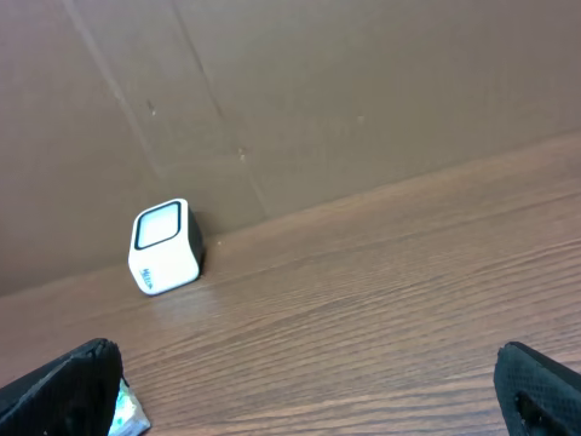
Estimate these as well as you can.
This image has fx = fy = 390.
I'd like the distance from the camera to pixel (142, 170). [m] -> 0.657 m.
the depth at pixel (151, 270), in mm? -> 553 mm.
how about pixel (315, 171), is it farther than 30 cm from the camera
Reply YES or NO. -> YES.
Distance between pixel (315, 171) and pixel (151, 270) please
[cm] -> 28.3 cm.
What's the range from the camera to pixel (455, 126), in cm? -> 56.5 cm.
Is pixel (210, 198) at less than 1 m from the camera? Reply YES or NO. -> YES.
